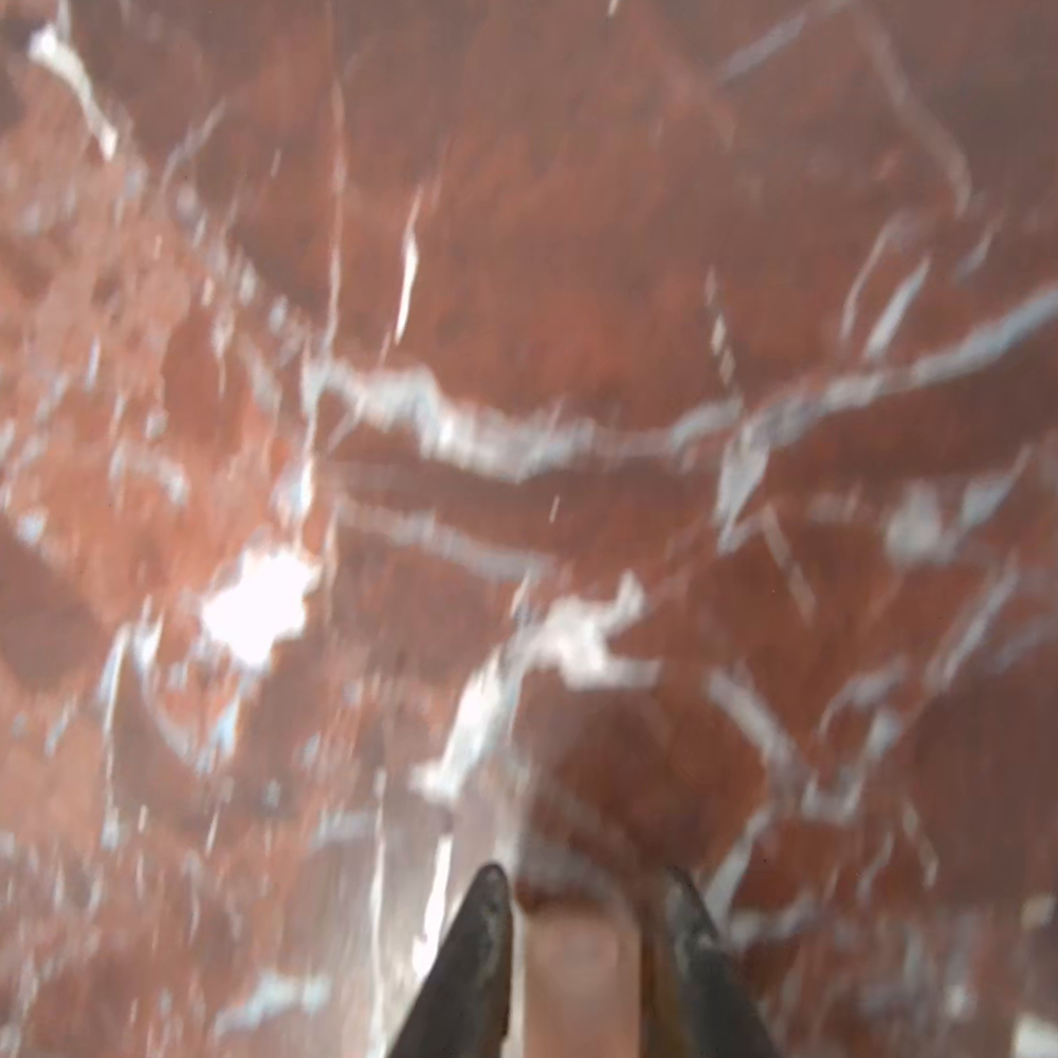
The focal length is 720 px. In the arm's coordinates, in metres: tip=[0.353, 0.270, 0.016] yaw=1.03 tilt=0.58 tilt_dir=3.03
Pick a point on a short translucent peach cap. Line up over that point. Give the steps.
Short translucent peach cap: pixel (578, 993)
Going straight down, the gripper lands at: (575, 875)
Gap right in the picture ~ 0.001 m
Gap up in the picture ~ -0.013 m
Picture right, in the arm's axes = (cos(yaw), sin(yaw)) = (cos(1.03), sin(1.03)) = (0.515, 0.857)
Picture up, in the arm's axes = (-sin(yaw), cos(yaw)) = (-0.857, 0.515)
Move = gap right * picture right + gap up * picture up = 0.001 * (0.515, 0.857) + (-0.013) * (-0.857, 0.515) = (0.012, -0.006) m
New position = tip + move = (0.353, 0.270) + (0.012, -0.006) = (0.365, 0.264) m
Distance to move = sqrt(0.012**2 + (-0.006)**2) = 0.013 m
Already lined up (within 0.02 m)? 0.013 < 0.02, so yes
